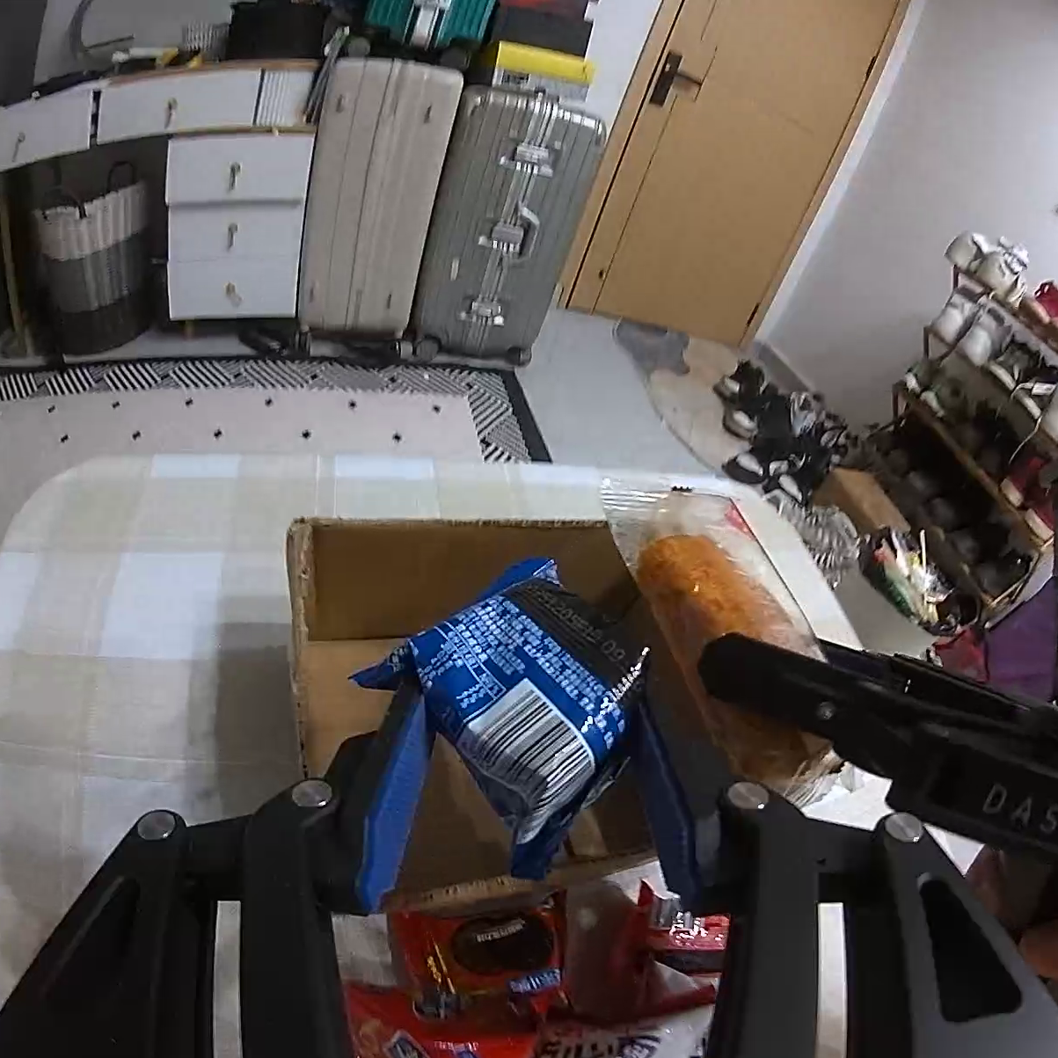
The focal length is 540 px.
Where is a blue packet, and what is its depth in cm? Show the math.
Pixel: (529, 681)
Endpoints: (458, 613), (603, 790)
Size in the image = √((603 - 458)² + (790 - 613)²) = 229 px
Actual size ≈ 5.1 cm
Depth = focal length · actual size / size in the image = 540 · 5.1 / 229 = 12.0 cm
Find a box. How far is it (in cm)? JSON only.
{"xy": [368, 585], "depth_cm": 29.8}
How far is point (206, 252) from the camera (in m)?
1.22
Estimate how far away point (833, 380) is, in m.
2.35
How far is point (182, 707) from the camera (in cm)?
28.4
